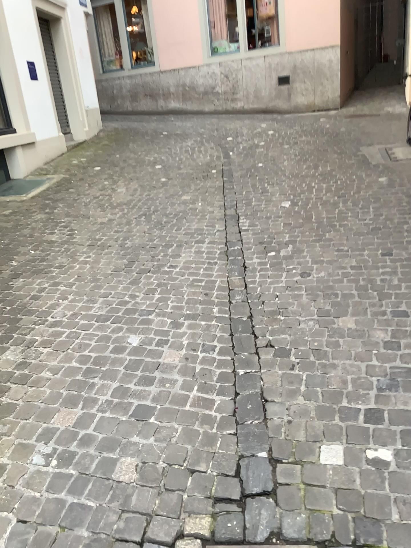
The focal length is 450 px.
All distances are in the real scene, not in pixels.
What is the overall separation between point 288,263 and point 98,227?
205 cm

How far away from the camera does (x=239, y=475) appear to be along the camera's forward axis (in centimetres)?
177

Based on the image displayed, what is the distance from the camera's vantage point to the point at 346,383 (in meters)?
2.13

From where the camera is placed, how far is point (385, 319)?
2555 mm

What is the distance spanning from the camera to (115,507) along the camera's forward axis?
1.68 metres

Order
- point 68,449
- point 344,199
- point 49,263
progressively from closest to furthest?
1. point 68,449
2. point 49,263
3. point 344,199

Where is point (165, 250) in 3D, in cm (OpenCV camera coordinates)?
(-34, -15, 384)

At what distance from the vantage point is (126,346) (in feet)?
8.48

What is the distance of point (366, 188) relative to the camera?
15.3ft

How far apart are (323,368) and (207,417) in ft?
2.09

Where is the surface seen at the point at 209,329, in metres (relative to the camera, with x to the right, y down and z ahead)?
(0.03, 0.37, 2.69)

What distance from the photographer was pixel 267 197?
16.0 feet

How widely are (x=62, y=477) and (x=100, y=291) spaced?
1565mm

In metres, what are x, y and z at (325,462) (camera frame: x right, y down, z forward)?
(0.47, 0.76, 1.76)

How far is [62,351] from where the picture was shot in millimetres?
2586

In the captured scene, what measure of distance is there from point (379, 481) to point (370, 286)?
1470mm

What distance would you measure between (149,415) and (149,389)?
6.9 inches

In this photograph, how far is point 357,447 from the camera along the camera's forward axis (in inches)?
70.7

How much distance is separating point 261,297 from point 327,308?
440mm

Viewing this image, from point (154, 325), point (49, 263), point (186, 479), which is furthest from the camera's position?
point (49, 263)

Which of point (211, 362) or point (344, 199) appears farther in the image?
point (344, 199)

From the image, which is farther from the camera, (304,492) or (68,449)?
(68,449)

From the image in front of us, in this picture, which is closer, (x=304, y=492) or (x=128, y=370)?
(x=304, y=492)
